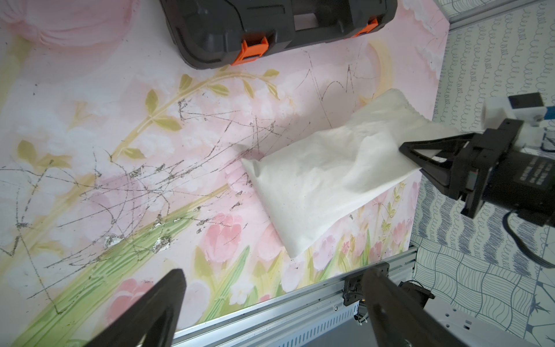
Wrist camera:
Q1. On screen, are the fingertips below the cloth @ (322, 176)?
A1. Yes.

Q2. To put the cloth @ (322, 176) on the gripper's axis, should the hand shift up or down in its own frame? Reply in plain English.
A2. Shift down.

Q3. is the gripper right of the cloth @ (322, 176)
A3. No.

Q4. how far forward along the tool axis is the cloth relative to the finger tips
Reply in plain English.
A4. 17.8 cm or so.

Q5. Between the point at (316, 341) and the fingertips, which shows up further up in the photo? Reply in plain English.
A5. The fingertips are further up in the photo.

